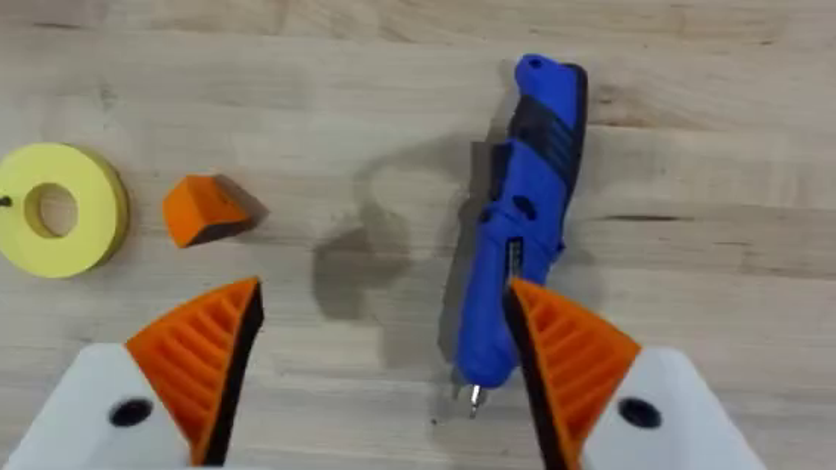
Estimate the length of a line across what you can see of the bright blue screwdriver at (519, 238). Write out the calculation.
Physical size ≈ 20.1 cm
Endpoints: (489, 388), (555, 61)
Apparent size = √((555 − 489)² + (388 − 61)²) = 334 px
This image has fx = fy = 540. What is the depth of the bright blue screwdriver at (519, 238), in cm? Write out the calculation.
Depth = focal length × physical size ÷ apparent size = 540 × 20.1 ÷ 334 = 32.5 cm
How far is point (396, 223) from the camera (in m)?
0.365
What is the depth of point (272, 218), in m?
0.366
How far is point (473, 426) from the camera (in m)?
0.382
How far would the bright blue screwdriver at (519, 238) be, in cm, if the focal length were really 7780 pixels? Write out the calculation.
Depth = focal length × physical size ÷ apparent size = 7780 × 20.1 ÷ 334 = 468.2 cm
